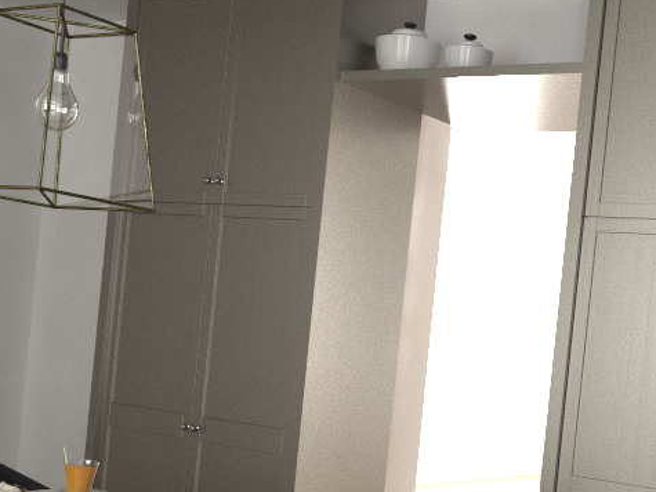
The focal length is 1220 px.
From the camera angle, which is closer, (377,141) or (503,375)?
(377,141)

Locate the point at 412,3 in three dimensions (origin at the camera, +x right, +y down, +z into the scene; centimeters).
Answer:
(32, -91, 472)

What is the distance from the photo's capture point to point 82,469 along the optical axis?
2463 millimetres

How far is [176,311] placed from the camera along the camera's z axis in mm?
4712

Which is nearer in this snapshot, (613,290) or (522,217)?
(613,290)

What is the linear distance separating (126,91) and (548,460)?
182 cm

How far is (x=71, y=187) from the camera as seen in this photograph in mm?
2712

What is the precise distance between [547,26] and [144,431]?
2.15 m

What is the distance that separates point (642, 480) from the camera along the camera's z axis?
3.54 meters

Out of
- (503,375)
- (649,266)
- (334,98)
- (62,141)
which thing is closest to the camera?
(62,141)

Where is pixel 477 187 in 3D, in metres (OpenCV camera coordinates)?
(1.13, -0.44, 9.32)

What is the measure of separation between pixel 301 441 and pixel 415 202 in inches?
45.3

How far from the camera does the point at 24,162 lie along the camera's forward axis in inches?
232

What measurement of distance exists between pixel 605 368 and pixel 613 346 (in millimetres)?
72

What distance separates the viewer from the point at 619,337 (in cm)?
364

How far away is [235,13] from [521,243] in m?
5.66

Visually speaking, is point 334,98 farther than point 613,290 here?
Yes

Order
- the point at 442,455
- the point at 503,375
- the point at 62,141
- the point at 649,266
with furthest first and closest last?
the point at 503,375
the point at 442,455
the point at 649,266
the point at 62,141

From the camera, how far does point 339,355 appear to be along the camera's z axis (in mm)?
4431

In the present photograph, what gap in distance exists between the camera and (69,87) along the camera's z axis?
2.54 m

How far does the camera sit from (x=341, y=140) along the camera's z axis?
4.39 metres

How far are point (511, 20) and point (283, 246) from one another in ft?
3.90

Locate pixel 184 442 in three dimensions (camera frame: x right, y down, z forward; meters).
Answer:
(-0.54, 0.74, 4.60)
